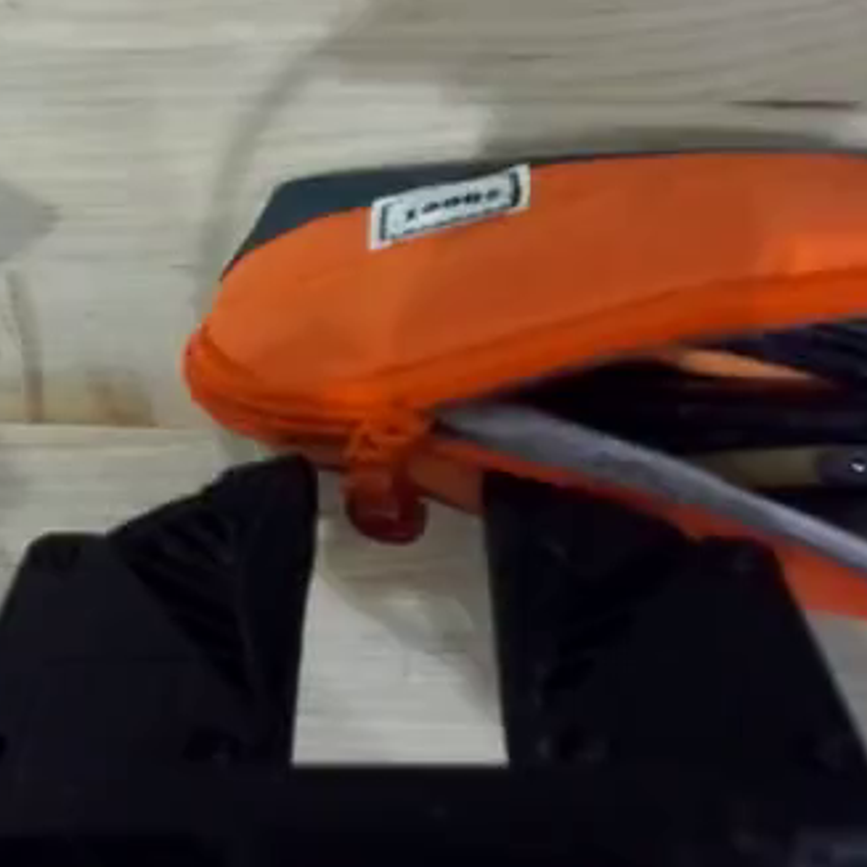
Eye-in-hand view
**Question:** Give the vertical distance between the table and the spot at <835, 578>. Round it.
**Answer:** approx. 9 centimeters

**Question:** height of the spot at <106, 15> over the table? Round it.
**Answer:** approx. 0 centimeters

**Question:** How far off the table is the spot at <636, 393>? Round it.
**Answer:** approx. 5 centimeters

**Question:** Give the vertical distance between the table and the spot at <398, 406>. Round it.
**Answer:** approx. 11 centimeters

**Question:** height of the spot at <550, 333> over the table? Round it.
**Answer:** approx. 11 centimeters

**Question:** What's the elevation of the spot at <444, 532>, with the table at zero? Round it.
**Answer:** approx. 0 centimeters

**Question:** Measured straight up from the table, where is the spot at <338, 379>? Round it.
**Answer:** approx. 10 centimeters

